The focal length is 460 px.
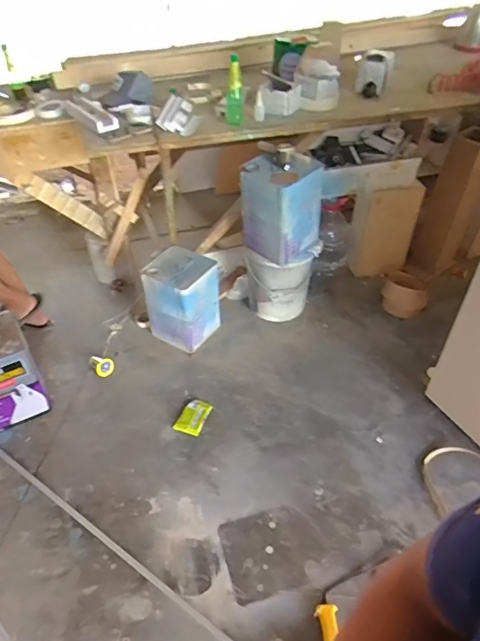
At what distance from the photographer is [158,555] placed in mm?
1355

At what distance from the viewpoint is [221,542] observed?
138.7 cm

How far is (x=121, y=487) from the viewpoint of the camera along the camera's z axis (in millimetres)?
1498

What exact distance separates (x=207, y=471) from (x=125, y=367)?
0.553m

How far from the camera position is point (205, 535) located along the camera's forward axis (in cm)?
140.0

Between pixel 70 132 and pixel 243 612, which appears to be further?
pixel 70 132

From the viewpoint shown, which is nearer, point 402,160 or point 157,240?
point 402,160

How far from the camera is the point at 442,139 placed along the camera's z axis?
6.409 feet

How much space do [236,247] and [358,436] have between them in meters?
1.131

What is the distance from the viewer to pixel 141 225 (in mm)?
2480

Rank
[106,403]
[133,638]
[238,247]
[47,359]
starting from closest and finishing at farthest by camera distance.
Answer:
1. [133,638]
2. [106,403]
3. [47,359]
4. [238,247]

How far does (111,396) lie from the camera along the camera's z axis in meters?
1.743

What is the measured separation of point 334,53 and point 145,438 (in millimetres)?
1734

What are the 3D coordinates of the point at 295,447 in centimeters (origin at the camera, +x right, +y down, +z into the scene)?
(19.5, 44.8, 163.3)

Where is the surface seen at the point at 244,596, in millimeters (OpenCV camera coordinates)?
(14, 758, 1269)

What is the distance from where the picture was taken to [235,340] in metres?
2.019

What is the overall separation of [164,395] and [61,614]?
761mm

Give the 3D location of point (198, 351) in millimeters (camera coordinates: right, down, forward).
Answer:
(-174, 129, 1942)

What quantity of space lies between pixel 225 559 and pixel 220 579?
0.054m

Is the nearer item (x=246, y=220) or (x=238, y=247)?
(x=246, y=220)

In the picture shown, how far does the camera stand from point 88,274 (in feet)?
7.240

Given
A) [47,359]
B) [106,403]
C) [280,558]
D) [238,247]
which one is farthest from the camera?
[238,247]

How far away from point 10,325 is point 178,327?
616mm
